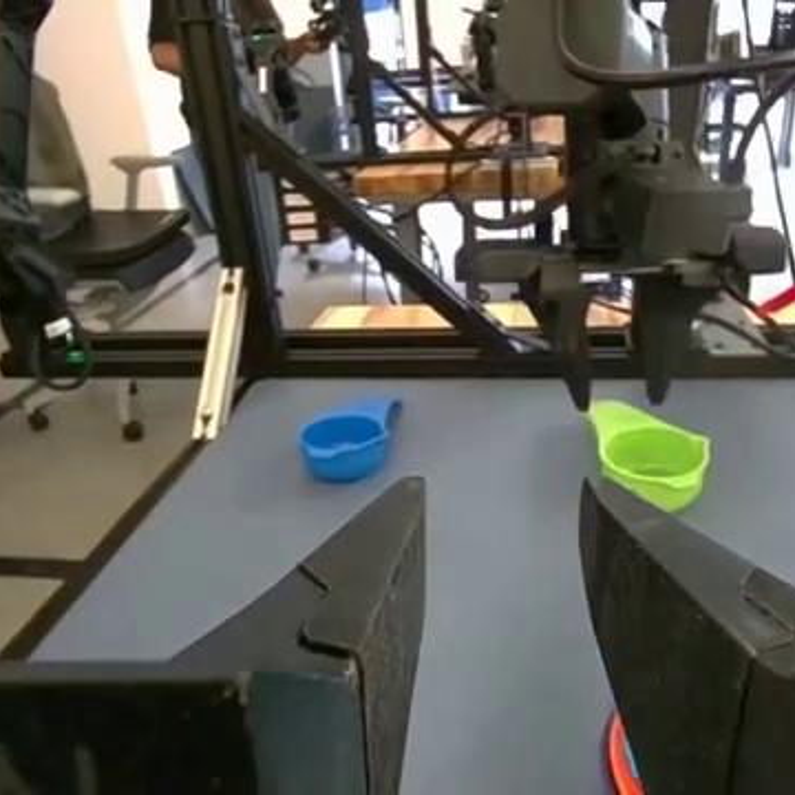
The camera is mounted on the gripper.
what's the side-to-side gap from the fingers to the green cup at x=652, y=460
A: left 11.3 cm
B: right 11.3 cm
B
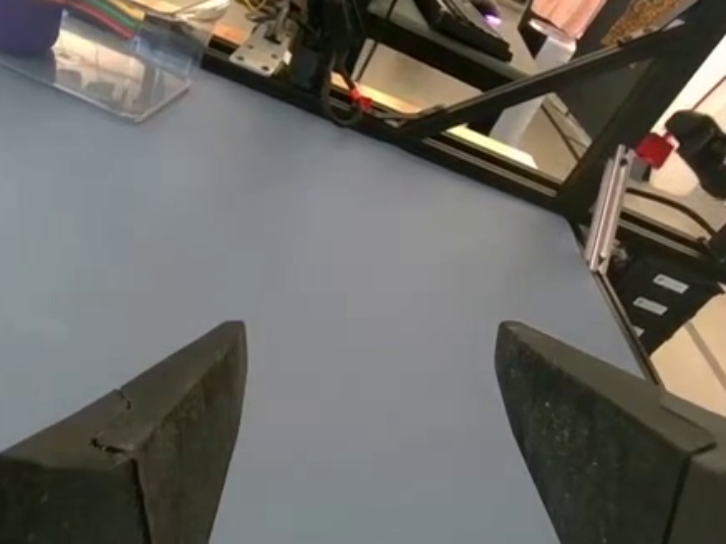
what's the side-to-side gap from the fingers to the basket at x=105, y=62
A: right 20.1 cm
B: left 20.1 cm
B
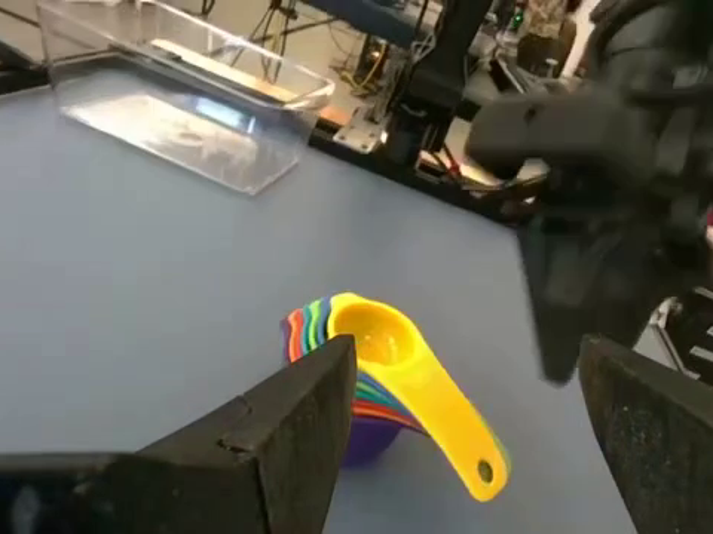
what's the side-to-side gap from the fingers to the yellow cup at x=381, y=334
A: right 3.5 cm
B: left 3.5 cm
B
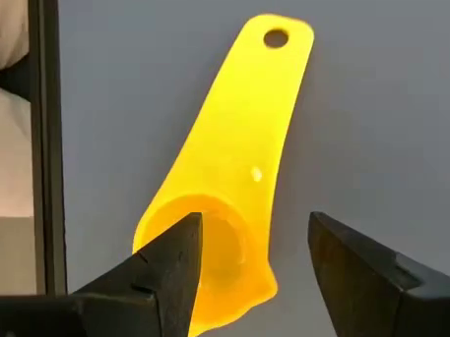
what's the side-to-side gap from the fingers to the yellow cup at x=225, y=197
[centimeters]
Left 1.3 cm
